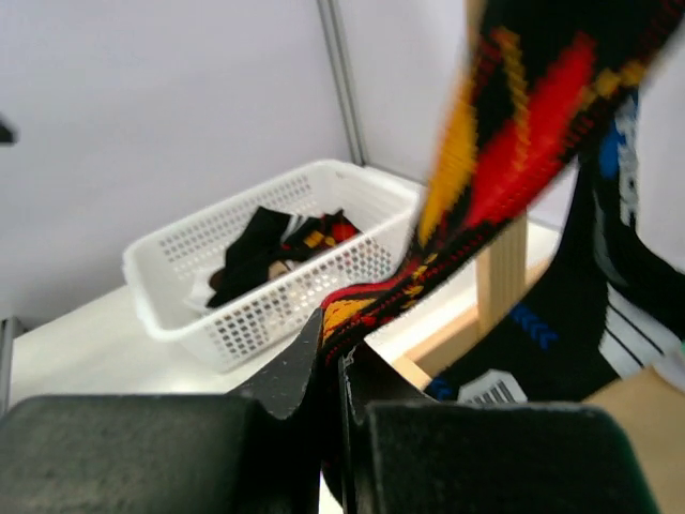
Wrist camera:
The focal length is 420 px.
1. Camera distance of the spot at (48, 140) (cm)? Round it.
Its depth is about 64 cm.
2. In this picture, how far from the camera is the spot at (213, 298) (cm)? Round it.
Around 56 cm.
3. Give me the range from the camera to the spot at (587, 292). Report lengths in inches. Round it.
Roughly 11 in from the viewpoint.
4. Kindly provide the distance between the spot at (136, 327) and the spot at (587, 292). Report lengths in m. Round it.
Best guess: 0.57 m.
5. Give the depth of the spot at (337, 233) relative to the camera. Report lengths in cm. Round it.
Approximately 65 cm.
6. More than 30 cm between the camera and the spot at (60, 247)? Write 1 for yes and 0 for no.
1
